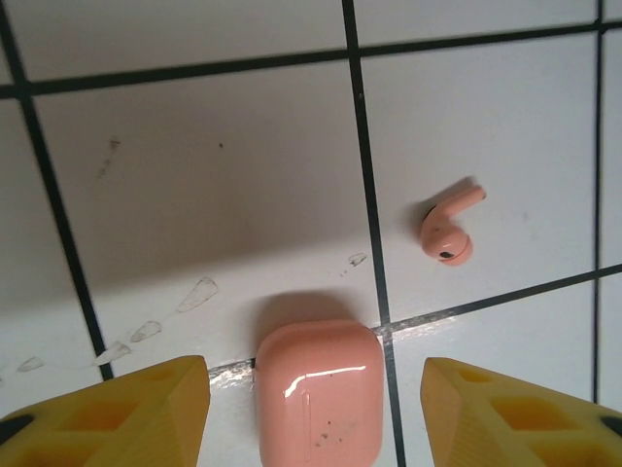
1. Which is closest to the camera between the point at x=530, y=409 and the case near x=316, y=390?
the point at x=530, y=409
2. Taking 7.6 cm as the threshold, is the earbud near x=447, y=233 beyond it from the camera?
yes
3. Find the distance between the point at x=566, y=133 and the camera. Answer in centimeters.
15.0 cm
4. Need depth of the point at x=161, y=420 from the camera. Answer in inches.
2.7 in
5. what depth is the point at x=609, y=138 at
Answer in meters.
0.155 m
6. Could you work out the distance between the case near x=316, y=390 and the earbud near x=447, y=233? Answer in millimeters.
69 mm
